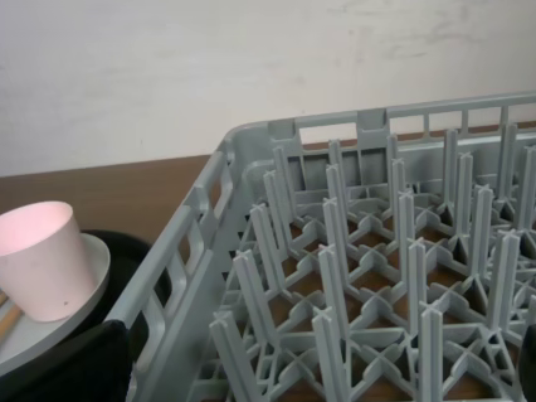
to reach the smooth tapered pale-pink cup seen at <27, 256> do the jaws go right?
No
to reach the plate seen at <32, 337> do the jaws go right?
No
Along the direction of approach, how far does the smooth tapered pale-pink cup seen at <27, 256> lie ahead of the tips? Use cm. A rough figure will do.
~18 centimeters
Does the TCP fall short of the plate seen at <32, 337> after 38 centimeters along its heading?
No
